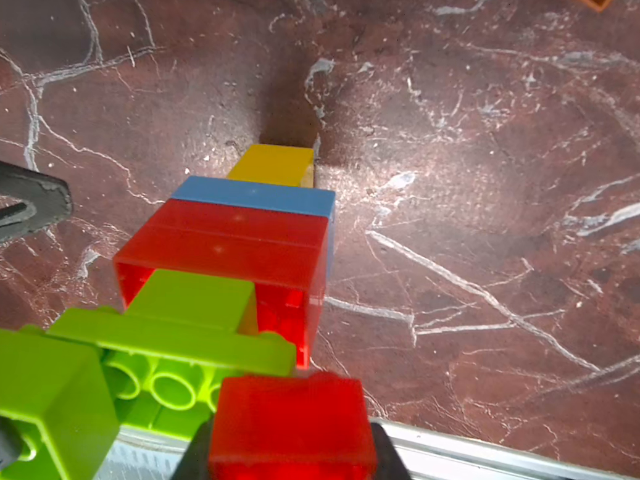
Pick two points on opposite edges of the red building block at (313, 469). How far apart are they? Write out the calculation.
Actual size ≈ 3.1 cm
Endpoints: (209, 469), (375, 469)
Size in pixels = 375 − 209 = 166 px
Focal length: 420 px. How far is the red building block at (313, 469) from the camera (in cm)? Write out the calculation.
Depth = focal length × actual size ÷ size in pixels = 420 × 3.1 ÷ 166 = 7.8 cm
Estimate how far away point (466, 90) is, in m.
0.179
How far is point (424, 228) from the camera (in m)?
0.213
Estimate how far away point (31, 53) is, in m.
0.221
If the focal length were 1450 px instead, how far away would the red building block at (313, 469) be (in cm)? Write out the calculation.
Depth = focal length × actual size ÷ size in pixels = 1450 × 3.1 ÷ 166 = 27.1 cm
